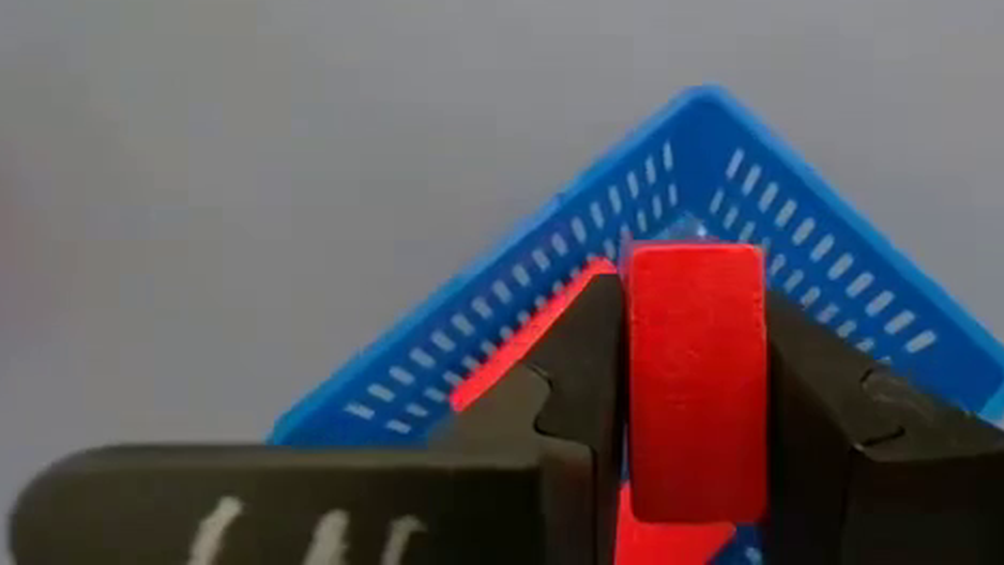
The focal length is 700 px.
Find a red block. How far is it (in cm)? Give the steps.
Location: (696, 283)
Edges: (695, 245), (695, 521)
Apparent size = 521 - 245 = 276 px
Physical size ≈ 2.9 cm
Depth = focal length × physical size / apparent size = 700 × 2.9 / 276 = 7.4 cm
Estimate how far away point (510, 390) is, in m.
0.067
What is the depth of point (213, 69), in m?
0.269
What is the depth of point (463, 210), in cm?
24.0
